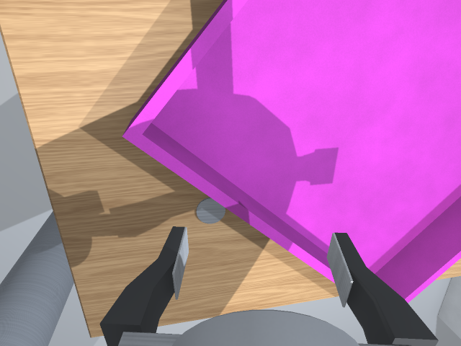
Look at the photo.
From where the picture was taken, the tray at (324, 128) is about 8.5 inches away.
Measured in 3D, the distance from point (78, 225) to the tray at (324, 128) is 7.6 inches.
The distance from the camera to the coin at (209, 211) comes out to 8.9 inches.
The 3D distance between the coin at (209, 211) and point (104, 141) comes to 3.6 inches.
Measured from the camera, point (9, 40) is 6.4 inches away.
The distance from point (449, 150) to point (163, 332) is 46.7 inches.
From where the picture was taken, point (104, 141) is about 7.6 inches away.
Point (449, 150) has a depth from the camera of 9.6 inches.
